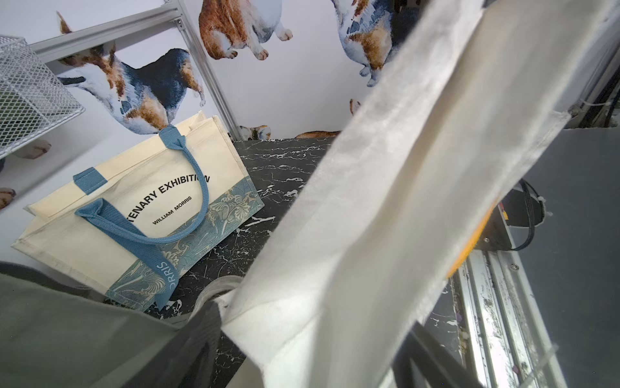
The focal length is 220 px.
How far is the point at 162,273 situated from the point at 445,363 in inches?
19.57

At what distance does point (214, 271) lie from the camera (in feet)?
1.571

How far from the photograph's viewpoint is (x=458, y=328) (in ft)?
1.034

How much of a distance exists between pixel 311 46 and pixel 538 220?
2.126 ft

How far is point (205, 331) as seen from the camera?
7.7 cm

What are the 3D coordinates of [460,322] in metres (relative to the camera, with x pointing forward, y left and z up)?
(0.320, -0.232, -0.184)

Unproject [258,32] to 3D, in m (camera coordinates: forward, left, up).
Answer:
(0.653, 0.134, 0.443)

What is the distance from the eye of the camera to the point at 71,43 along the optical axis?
1.474 feet

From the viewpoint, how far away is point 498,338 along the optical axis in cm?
29.9

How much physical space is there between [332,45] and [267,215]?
487mm

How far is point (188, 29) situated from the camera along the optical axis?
2.247ft

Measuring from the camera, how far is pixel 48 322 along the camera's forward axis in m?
0.209

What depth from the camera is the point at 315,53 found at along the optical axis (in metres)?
0.647

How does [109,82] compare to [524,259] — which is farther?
[109,82]

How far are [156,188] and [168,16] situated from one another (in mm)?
536

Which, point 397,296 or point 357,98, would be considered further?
point 357,98

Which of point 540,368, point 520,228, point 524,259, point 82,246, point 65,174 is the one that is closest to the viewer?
point 540,368
